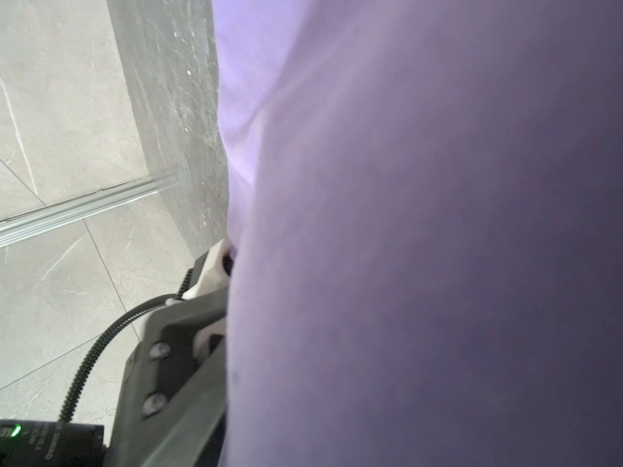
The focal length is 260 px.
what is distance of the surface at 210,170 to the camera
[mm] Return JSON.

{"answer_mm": 267}

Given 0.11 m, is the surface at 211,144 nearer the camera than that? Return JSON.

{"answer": false}

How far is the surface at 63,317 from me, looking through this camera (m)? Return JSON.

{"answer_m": 0.530}

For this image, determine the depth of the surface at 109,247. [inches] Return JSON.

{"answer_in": 24.1}

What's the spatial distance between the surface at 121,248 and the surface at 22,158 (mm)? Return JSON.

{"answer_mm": 252}

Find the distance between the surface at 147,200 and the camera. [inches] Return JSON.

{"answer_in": 27.2}

